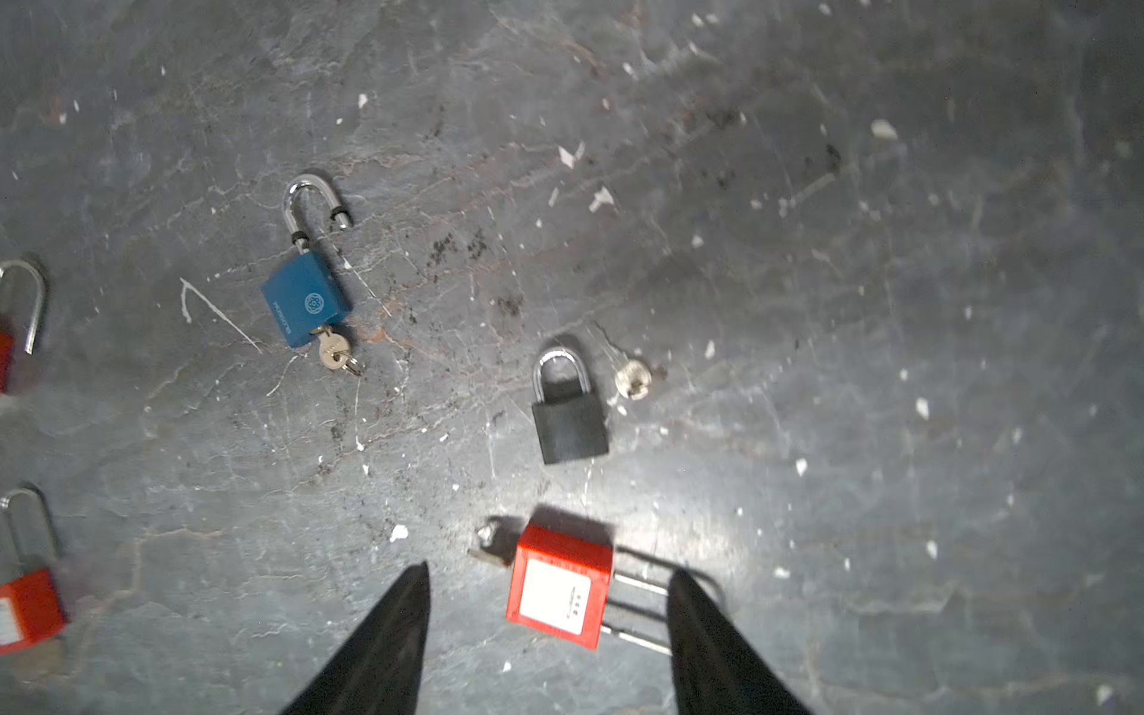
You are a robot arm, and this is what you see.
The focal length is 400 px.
* **the small black padlock located at x=569, y=418 grip opening:** 3.0cm
